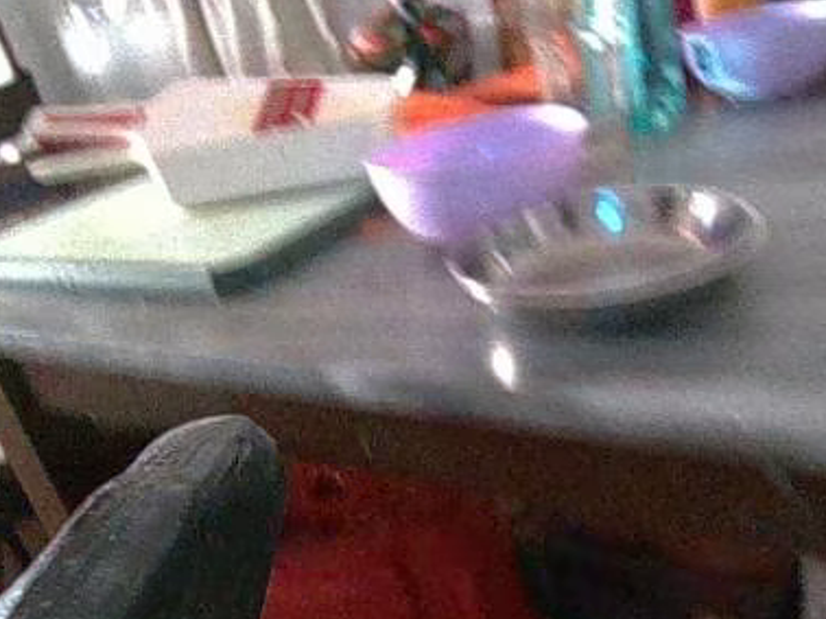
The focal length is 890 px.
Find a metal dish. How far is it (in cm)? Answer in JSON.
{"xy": [599, 252], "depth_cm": 47.5}
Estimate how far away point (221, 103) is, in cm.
72.2
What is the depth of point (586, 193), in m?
0.495
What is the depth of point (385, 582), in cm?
73.7
